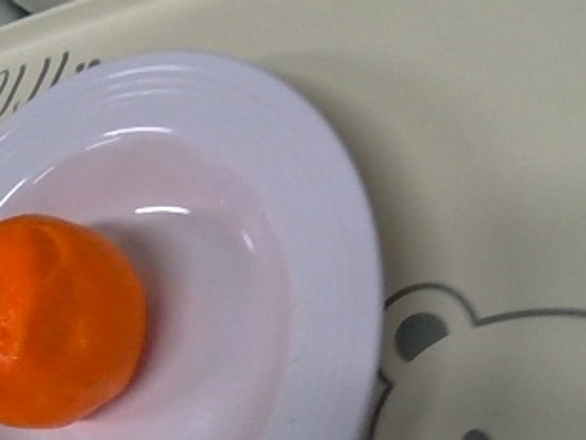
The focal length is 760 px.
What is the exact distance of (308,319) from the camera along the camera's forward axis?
0.22m

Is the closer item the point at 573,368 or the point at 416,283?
the point at 573,368

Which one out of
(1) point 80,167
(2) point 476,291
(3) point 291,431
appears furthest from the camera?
(1) point 80,167

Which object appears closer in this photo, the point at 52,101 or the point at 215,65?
the point at 215,65

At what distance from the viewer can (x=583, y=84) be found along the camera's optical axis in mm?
243

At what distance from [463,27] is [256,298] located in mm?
117

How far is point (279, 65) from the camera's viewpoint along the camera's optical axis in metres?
0.30

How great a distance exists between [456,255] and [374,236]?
0.03 metres

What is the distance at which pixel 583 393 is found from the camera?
0.20m

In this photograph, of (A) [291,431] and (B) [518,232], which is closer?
(A) [291,431]

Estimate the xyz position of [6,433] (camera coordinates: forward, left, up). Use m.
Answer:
(0.284, 0.113, -0.084)

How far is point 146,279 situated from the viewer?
0.29 metres

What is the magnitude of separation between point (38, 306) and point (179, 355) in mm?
58

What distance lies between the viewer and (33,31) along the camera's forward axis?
1.235ft

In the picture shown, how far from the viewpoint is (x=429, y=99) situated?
266 millimetres

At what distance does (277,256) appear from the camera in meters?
0.26

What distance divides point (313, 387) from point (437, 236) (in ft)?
0.22

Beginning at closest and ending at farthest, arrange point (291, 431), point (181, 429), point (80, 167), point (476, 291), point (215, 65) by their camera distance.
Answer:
point (291, 431), point (476, 291), point (181, 429), point (215, 65), point (80, 167)

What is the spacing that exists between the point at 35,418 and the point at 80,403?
0.02 meters

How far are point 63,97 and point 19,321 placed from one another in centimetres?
11.4

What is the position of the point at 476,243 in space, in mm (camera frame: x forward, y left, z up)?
(236, -56, -8)

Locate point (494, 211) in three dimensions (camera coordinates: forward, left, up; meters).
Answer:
(0.238, -0.061, 0.002)

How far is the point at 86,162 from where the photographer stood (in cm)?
30.3
